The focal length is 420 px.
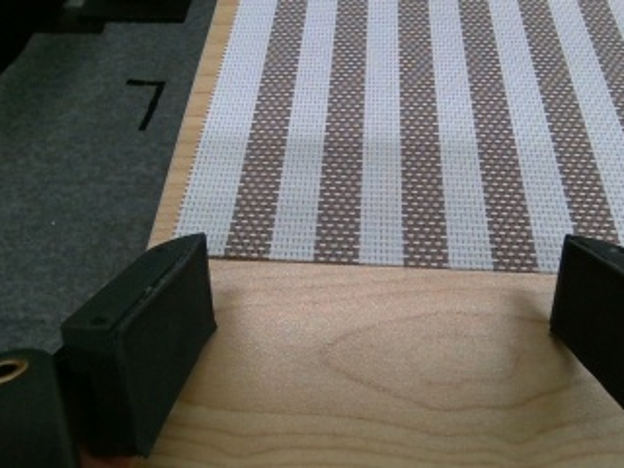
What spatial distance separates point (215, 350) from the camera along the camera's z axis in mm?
97

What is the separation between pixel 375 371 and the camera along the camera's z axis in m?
0.092

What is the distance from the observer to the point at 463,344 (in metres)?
0.094

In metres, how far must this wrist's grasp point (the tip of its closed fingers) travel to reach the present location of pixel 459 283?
0.021

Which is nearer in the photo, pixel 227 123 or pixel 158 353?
pixel 158 353

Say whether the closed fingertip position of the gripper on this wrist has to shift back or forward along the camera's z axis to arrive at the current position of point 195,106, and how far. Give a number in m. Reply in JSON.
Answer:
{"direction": "forward", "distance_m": 0.023}

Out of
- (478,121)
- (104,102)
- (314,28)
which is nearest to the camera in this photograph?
(478,121)

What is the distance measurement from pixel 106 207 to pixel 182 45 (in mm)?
511

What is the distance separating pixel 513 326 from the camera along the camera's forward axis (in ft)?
0.310

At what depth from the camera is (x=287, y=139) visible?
12.5cm

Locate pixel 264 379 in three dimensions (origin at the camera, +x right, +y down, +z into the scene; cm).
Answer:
(-1.0, 3.2, 9.3)

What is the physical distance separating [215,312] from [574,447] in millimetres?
83

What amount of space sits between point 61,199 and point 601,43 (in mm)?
1008

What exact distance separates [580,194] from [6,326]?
951mm

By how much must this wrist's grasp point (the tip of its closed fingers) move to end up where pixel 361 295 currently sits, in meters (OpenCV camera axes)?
(-0.007, 0.008, -0.010)

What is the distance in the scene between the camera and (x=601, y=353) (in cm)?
7.2

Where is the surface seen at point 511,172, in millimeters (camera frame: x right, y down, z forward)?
(56, -17, 115)

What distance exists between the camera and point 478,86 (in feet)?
0.432

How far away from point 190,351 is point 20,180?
1.077m

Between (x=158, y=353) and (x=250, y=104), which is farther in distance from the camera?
(x=250, y=104)

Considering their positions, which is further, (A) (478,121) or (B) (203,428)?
(A) (478,121)

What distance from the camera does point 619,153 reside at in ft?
0.381

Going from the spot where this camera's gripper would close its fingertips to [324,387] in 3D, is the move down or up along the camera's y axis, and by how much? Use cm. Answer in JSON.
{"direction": "down", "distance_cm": 2.7}

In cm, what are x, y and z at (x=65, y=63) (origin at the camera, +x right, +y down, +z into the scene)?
(-63.7, -44.3, 113.5)

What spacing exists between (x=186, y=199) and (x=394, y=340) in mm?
66

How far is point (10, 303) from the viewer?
0.825m

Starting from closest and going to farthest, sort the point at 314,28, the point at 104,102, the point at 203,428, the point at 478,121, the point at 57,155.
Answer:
1. the point at 203,428
2. the point at 478,121
3. the point at 314,28
4. the point at 57,155
5. the point at 104,102
